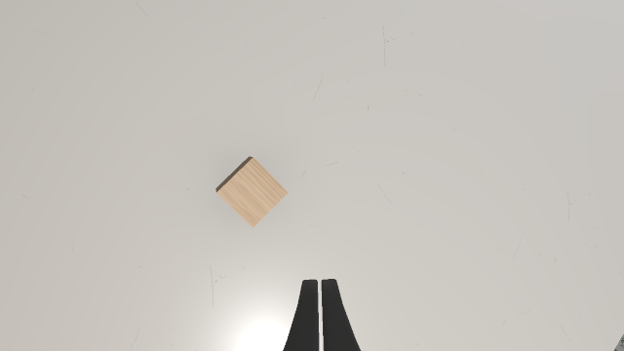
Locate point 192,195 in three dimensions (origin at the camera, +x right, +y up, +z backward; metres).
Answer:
(-0.065, -0.011, -0.225)

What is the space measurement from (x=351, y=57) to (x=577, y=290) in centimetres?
22.7

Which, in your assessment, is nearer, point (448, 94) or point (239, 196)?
point (239, 196)

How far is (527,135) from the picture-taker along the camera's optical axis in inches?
10.80

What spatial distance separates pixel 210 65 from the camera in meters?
0.223

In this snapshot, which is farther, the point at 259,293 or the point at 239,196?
the point at 259,293

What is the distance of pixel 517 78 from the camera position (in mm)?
270

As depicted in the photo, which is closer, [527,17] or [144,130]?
[144,130]

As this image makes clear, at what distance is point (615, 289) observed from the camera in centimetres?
29.9

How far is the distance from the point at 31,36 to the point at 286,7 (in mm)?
129

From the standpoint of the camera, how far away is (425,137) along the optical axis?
0.256m

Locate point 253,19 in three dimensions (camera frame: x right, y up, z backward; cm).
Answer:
(-3.2, 8.5, -22.8)

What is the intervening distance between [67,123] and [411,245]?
20.4 cm

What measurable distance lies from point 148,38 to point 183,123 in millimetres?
47

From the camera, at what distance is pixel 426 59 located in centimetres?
25.4

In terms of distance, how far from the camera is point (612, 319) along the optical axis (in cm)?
30.0

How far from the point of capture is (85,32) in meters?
0.208
